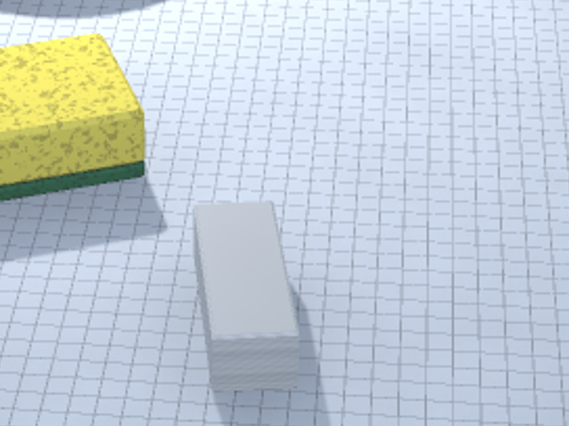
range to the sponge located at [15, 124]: 0.72 m.
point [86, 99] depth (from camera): 0.74 m.
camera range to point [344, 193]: 0.74 m.
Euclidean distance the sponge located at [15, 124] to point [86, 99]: 0.03 m.
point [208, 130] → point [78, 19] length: 0.10 m.
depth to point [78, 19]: 0.84 m.
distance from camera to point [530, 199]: 0.74 m.
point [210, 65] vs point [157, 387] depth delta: 0.16 m.
